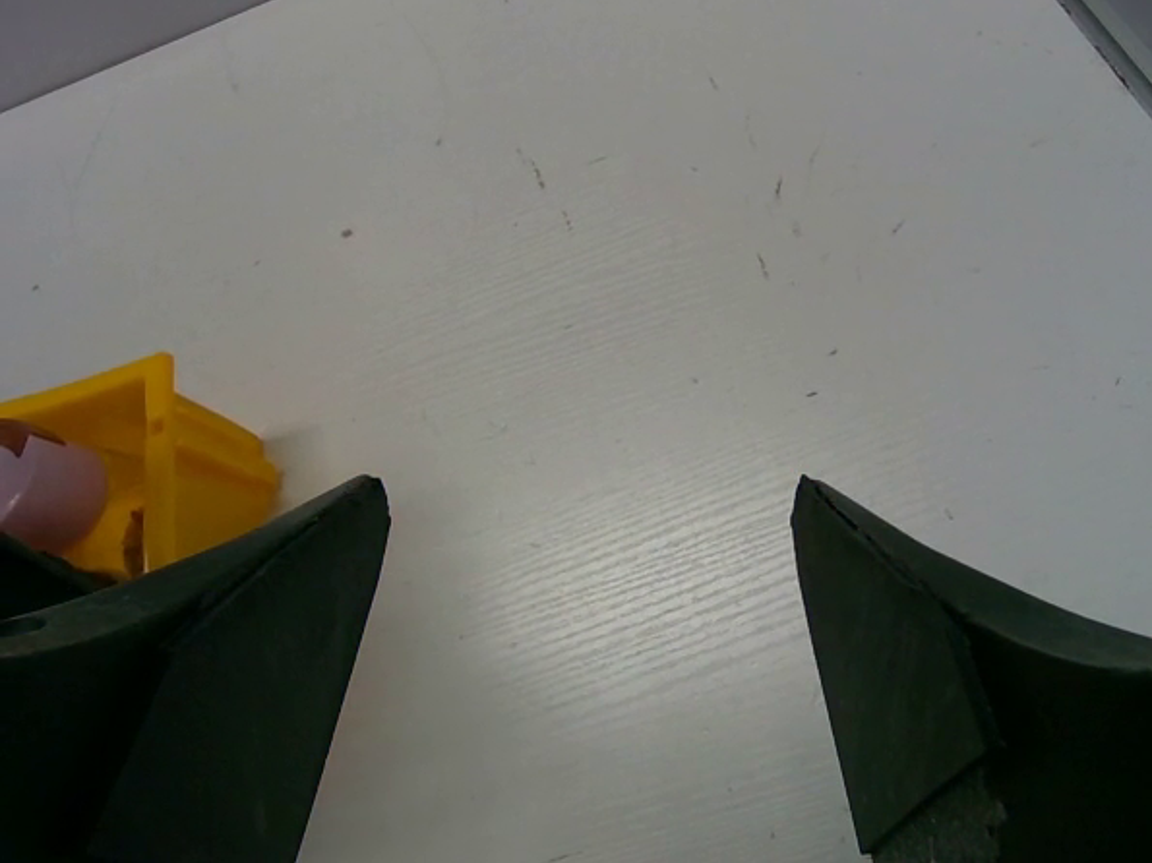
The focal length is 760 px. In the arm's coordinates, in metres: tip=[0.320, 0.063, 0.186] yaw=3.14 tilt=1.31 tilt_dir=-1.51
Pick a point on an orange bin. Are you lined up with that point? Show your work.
Orange bin: at (190, 478)
Spot straight below the gripper: (704, 625)
Error right in the image ≈ -0.198 m
Error up in the image ≈ 0.054 m
Image right, in the arm's axes = (cos(yaw), sin(yaw)) = (cos(3.14), sin(3.14)) = (-1.000, 0.002)
Image up, in the arm's axes = (-sin(yaw), cos(yaw)) = (-0.002, -1.000)
Move = error right · image right + error up · image up = -0.198 · (-1.000, 0.002) + 0.054 · (-0.002, -1.000) = (0.198, -0.054) m
New position = tip + move = (0.320, 0.063) + (0.198, -0.054) = (0.518, 0.009) m
Length of the move = √(0.198² + (-0.054)²) = 0.205 m
Lined up (within 0.02 m)? 0.205 ≥ 0.02, so no
